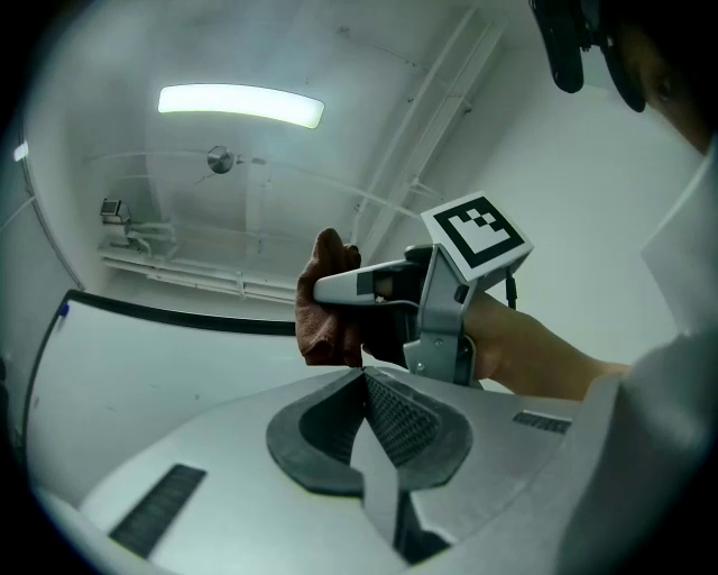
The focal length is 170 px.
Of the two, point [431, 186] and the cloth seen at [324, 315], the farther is point [431, 186].
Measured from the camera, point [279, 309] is 1952 mm away.
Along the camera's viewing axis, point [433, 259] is 118 mm out.
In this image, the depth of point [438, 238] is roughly 118 mm.
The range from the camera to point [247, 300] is 1825 mm.
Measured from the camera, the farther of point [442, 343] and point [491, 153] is point [491, 153].
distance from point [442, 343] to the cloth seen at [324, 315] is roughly 109 mm
